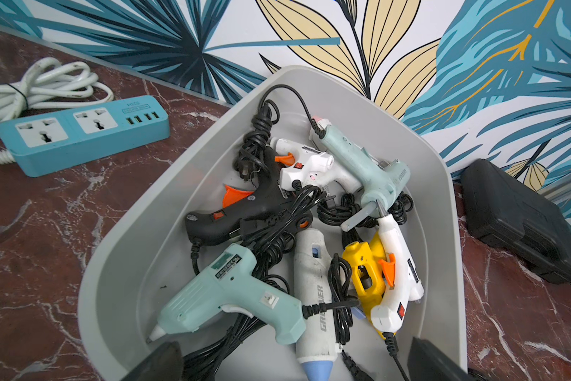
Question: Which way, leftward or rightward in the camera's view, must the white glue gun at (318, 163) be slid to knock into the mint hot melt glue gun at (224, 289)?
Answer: leftward

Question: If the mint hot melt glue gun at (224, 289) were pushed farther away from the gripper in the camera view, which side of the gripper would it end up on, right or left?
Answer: left

